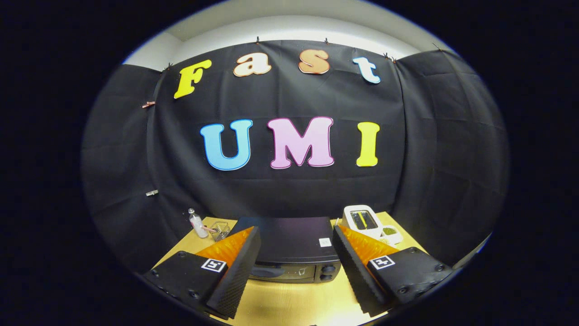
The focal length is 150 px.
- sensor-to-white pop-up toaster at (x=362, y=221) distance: 45.2 cm.
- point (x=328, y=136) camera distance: 82.3 cm.
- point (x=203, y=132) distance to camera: 77.0 cm.
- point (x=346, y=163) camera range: 85.9 cm.
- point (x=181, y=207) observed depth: 77.3 cm.
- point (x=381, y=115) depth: 81.4 cm.
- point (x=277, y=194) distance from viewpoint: 87.6 cm.
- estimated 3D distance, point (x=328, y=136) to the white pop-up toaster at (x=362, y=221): 56.8 cm.
